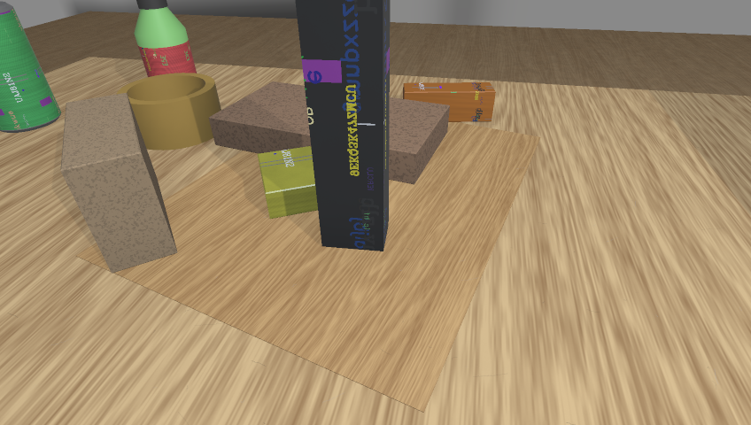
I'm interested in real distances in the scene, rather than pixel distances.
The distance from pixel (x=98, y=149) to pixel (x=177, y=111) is 0.169m.
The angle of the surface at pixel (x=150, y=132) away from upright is 0 degrees.
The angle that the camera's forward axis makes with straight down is 55 degrees.
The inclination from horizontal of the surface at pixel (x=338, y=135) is 90 degrees.
